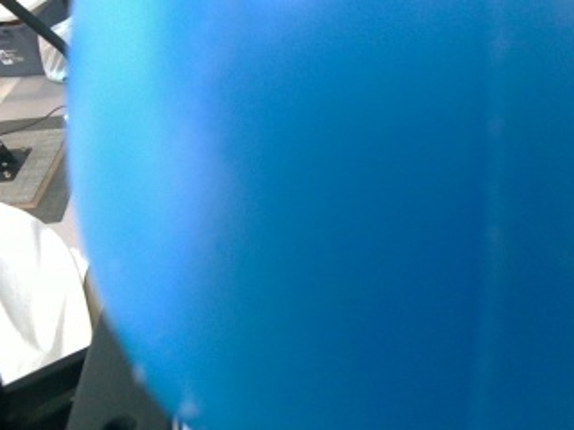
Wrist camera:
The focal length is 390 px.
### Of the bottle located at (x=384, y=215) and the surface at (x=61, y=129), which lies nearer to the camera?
the bottle located at (x=384, y=215)

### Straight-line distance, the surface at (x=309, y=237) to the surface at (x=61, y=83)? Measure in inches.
81 in

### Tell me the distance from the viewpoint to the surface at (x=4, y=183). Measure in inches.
52 in

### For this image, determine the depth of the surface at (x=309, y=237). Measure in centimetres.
5 cm

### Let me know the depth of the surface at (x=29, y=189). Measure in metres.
1.29 m

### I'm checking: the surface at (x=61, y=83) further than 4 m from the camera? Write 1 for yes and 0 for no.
0

